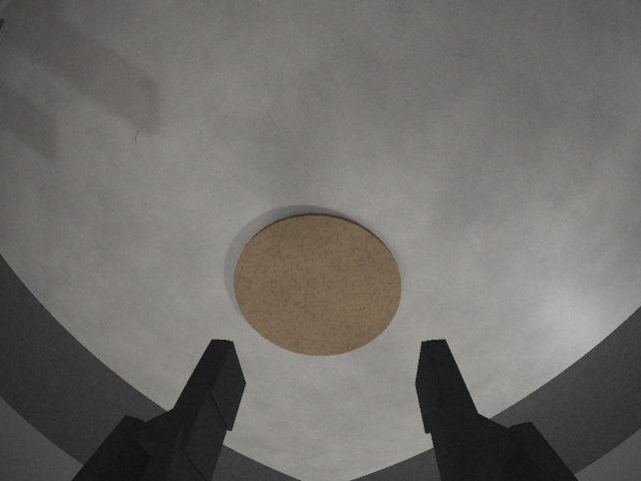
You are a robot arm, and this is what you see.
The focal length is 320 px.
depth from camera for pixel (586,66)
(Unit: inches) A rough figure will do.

5

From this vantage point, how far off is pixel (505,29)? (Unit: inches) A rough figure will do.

5

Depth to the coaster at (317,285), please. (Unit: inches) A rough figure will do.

7

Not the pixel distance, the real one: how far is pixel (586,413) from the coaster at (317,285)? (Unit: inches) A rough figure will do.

109

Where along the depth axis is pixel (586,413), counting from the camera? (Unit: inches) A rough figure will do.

63

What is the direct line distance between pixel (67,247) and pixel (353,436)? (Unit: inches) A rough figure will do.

11

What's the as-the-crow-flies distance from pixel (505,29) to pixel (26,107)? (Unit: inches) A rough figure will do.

12

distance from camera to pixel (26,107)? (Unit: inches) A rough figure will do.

6

